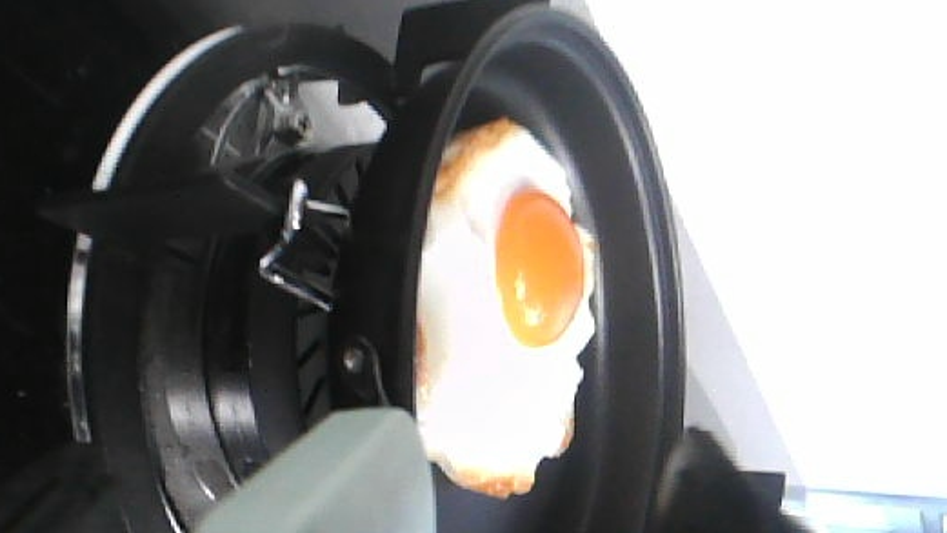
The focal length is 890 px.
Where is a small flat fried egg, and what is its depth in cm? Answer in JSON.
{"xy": [508, 304], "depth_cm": 22.2}
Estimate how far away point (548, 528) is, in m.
0.263
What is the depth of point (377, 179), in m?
0.176
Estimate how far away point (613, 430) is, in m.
0.286
